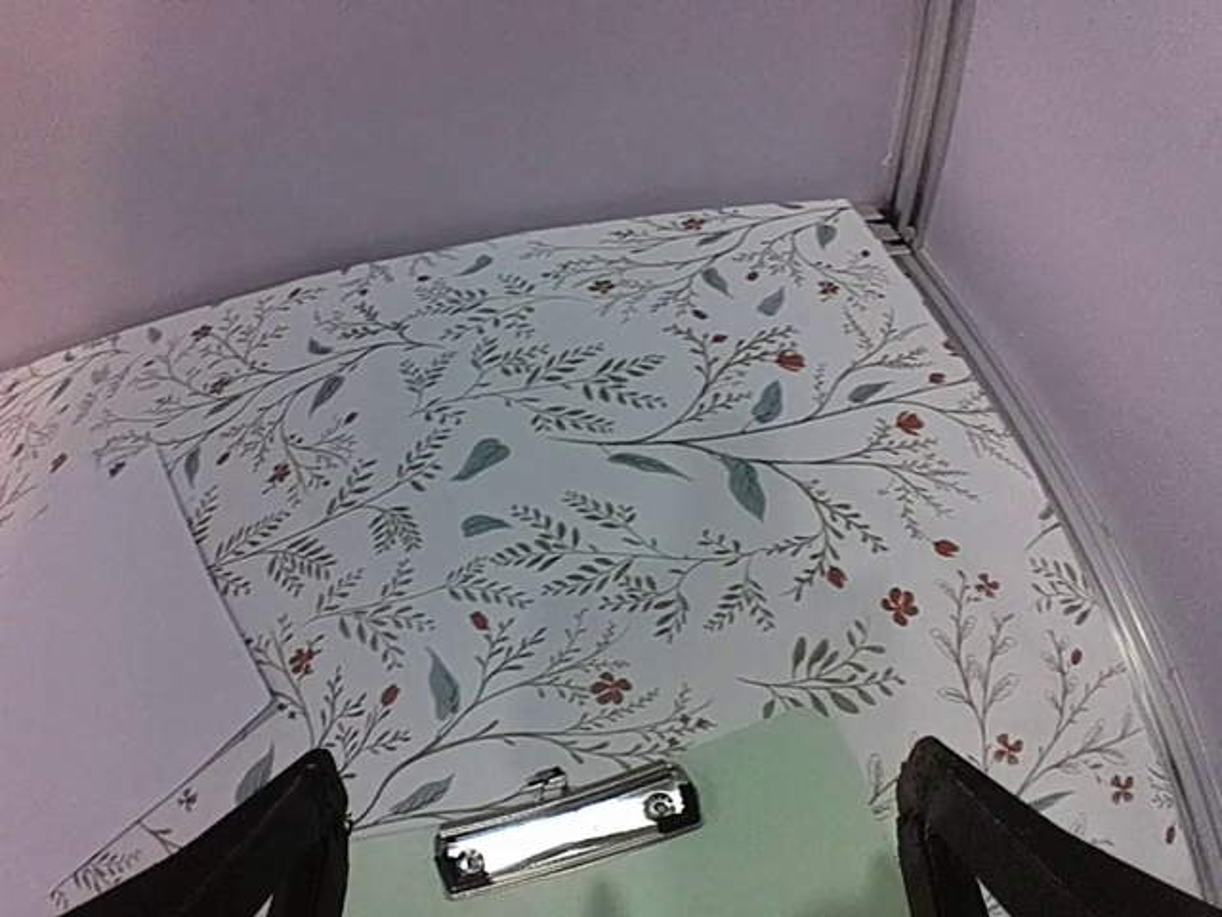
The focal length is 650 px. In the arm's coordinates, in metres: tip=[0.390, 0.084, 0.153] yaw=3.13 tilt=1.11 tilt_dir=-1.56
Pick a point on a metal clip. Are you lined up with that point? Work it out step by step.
Metal clip: pixel (634, 810)
Going straight down, the gripper lands at: (647, 851)
Error right in the image ≈ -0.004 m
Error up in the image ≈ 0.016 m
Image right, in the arm's axes = (cos(yaw), sin(yaw)) = (cos(3.13), sin(3.13)) = (-1.000, 0.012)
Image up, in the arm's axes = (-sin(yaw), cos(yaw)) = (-0.012, -1.000)
Move = error right × image right + error up × image up = -0.004 × (-1.000, 0.012) + 0.016 × (-0.012, -1.000) = (0.004, -0.016) m
Target = tip + move = (0.390, 0.084) + (0.004, -0.016) = (0.394, 0.068) m
Distance to move = √(0.004² + (-0.016)²) = 0.016 m
Lined up (within 0.02 m)? 0.016 < 0.02, so yes
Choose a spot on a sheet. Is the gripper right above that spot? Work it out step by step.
Sheet: pixel (583, 497)
Going straight down, the gripper lands at: (647, 851)
Error right in the image ≈ -0.024 m
Error up in the image ≈ 0.157 m
Image right, in the arm's axes = (cos(yaw), sin(yaw)) = (cos(3.13), sin(3.13)) = (-1.000, 0.012)
Image up, in the arm's axes = (-sin(yaw), cos(yaw)) = (-0.012, -1.000)
Move = error right × image right + error up × image up = -0.024 × (-1.000, 0.012) + 0.157 × (-0.012, -1.000) = (0.022, -0.157) m
Target = tip + move = (0.390, 0.084) + (0.022, -0.157) = (0.412, -0.073) m
Distance to move = √(0.022² + (-0.157)²) = 0.159 m
Lined up (within 0.02 m)? 0.159 ≥ 0.02, so no
